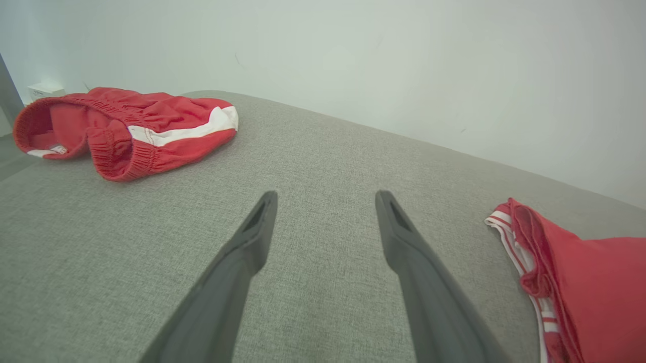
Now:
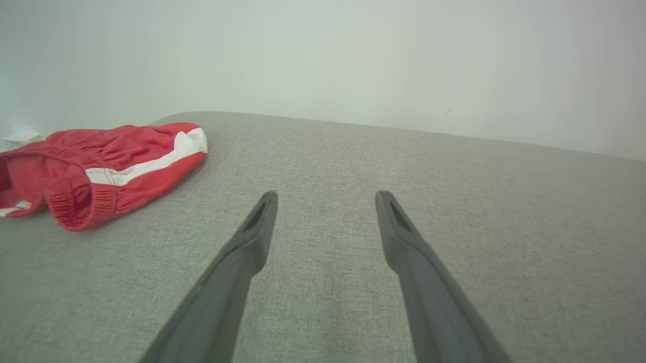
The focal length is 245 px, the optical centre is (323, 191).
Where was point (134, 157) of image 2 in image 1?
[171, 123]
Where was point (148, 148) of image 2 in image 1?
[183, 117]
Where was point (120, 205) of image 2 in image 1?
[155, 164]
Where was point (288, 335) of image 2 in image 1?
[302, 303]
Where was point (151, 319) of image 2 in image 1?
[177, 270]
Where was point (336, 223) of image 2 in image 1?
[352, 214]
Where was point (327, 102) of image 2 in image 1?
[349, 103]
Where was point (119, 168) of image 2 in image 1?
[158, 130]
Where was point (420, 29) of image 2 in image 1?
[451, 48]
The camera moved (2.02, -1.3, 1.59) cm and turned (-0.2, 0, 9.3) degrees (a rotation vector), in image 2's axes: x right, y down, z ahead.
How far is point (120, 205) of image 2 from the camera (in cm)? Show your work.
In image 1: (155, 164)
Lens distortion: too large to triangulate
Depth ≈ 21.1 cm
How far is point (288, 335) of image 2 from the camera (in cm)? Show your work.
In image 1: (302, 303)
Lens distortion: small
Corrected for the turn = (302, 303) rotated by (0.2, 0, -9.3) degrees = (320, 304)
Parallax in x = 320 - 288 = 32 px
Pixels from centre = 320 - 323 = -3 px
Depth = (focal length * move right - pixels from centre * move ahead) / parallax = (245 * 2.02 - (-3) * 1.59) / 32 = (494.9 - (-4.77)) / 32 = 499.67 / 32 = 15.6 cm
